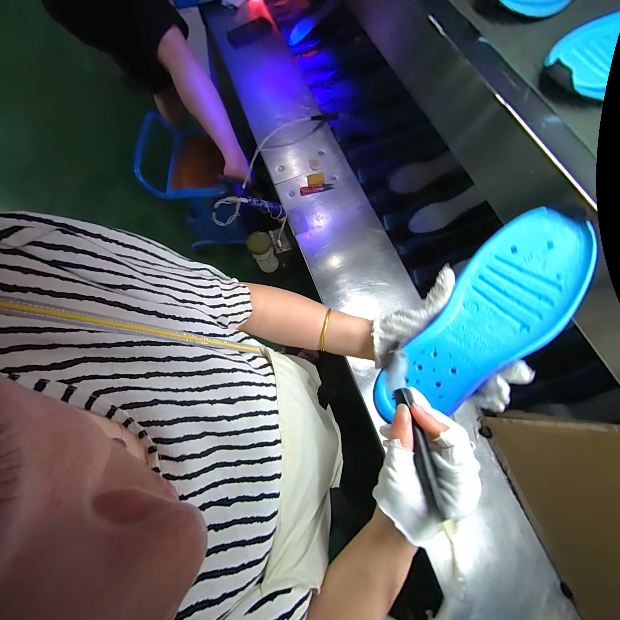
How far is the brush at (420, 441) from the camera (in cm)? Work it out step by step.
Edge pixels: (392, 352), (438, 518)
True size parallel to the image plane ≈ 15.3 cm
Size in pixels = sqrt((438 - 392)^2 + (518 - 352)^2) = 172 px
Focal length ≈ 270 px
Distance from the camera = focal length * true size / size in pixels = 270 * 15.3 / 172 = 24.0 cm
